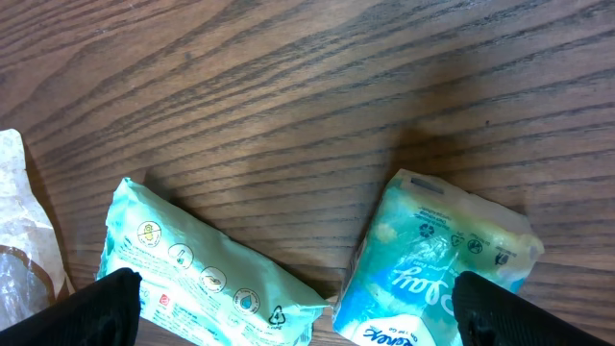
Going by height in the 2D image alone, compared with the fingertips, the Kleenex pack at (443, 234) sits higher.
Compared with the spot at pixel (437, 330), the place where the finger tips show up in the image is higher.
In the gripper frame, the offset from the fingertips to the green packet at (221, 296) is 3.9 cm left, 4.3 cm down and 3.7 cm forward.
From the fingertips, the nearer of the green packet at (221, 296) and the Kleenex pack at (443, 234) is the Kleenex pack.
